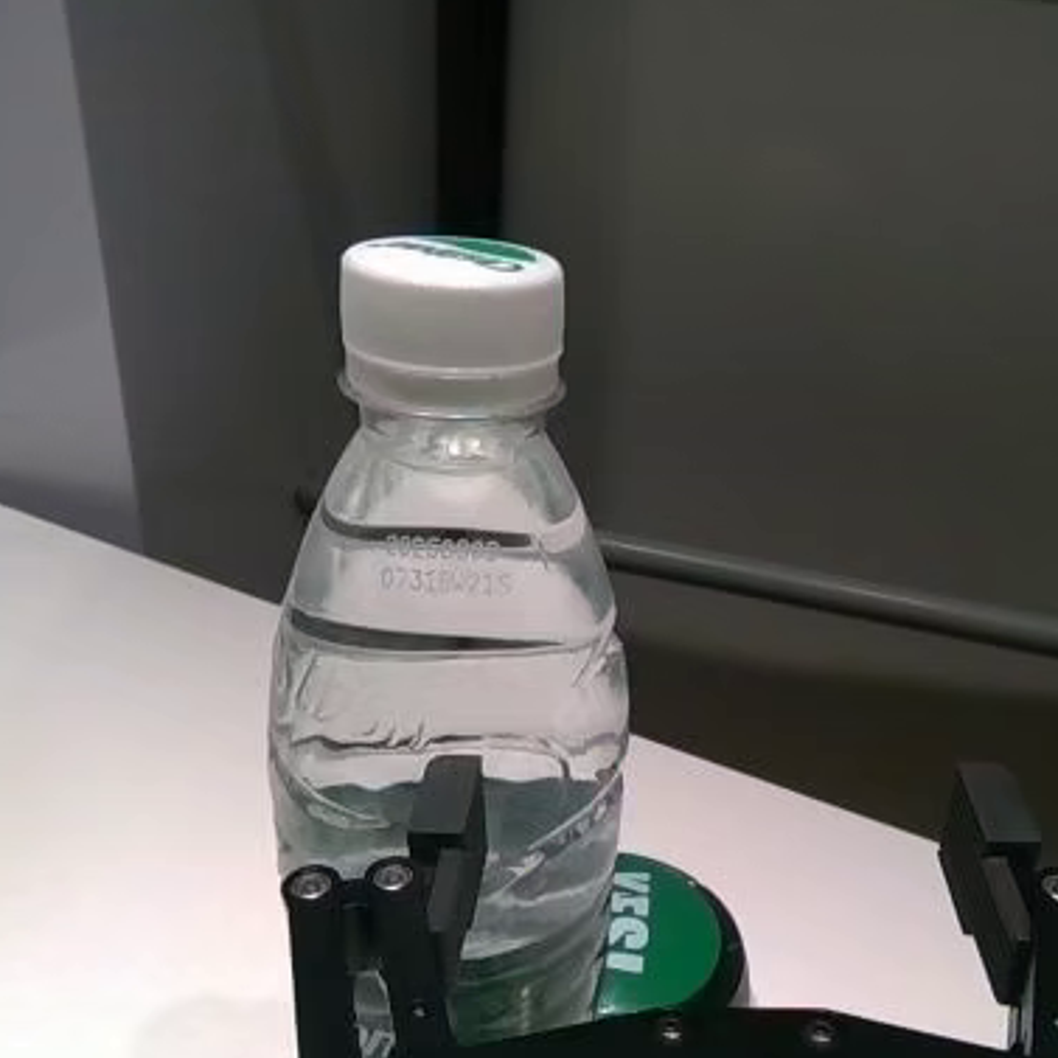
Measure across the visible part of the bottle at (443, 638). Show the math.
Real size: about 5.6 cm
Edges: (276, 632), (621, 645)
Size in the image = sqrt((621 - 276)^2 + (645 - 632)^2) = 345 px
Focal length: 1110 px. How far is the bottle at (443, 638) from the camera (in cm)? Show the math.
Distance = focal length * real size / size in the image = 1110 * 5.6 / 345 = 18.0 cm
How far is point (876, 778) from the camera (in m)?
0.98
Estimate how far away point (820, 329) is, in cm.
80.6
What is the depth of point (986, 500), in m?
0.83
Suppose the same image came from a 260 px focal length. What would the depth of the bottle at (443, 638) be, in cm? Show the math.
Distance = focal length * real size / size in the image = 260 * 5.6 / 345 = 4.2 cm
